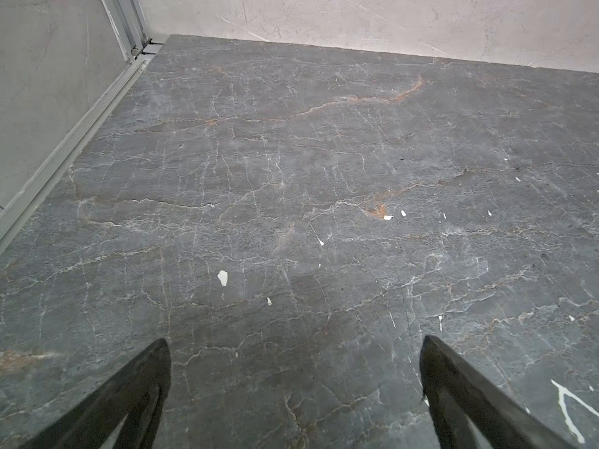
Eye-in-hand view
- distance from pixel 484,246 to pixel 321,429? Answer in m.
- ~0.165m
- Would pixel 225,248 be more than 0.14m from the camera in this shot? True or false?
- True
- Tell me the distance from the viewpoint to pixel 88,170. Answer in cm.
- ~21.0cm
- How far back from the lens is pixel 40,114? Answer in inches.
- ~10.2in
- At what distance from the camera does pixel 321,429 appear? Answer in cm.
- ~13.0cm
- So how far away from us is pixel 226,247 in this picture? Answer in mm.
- ~180mm
